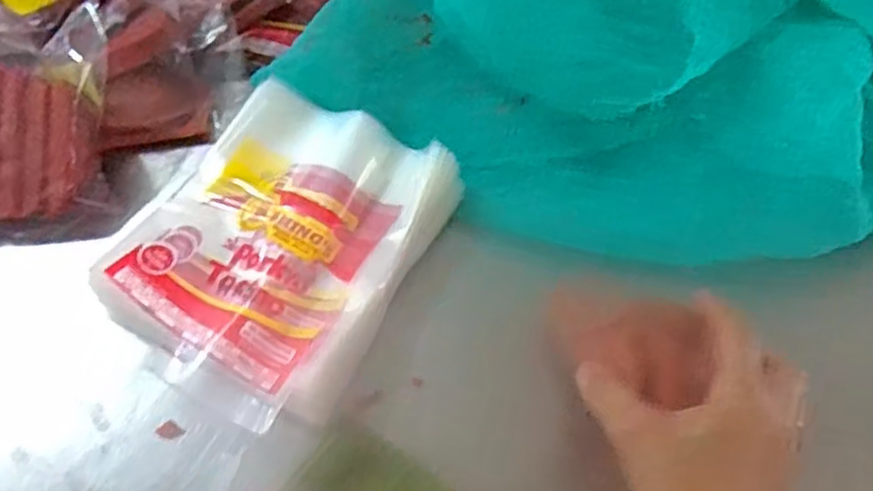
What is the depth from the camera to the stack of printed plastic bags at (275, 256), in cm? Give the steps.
Edge pixels: (361, 111), (190, 396)
Real size across the view ~ 19.9 cm
Size in pixels = sqrt((361 - 190)**2 + (396 - 111)**2) = 332 px
Focal length ~ 700 px
Depth = focal length * real size / size in pixels = 700 * 19.9 / 332 = 42.0 cm
